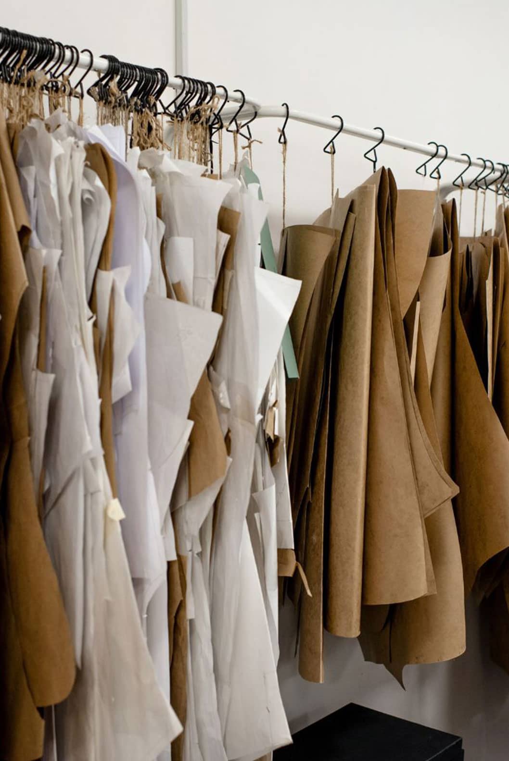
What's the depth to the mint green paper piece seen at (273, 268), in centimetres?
200.7 cm
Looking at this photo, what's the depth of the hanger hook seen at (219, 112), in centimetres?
198.7 cm
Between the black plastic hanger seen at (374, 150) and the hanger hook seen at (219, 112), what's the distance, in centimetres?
65.0 cm
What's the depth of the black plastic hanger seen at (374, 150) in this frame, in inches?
100.6 in
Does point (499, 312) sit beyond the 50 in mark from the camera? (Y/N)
Y
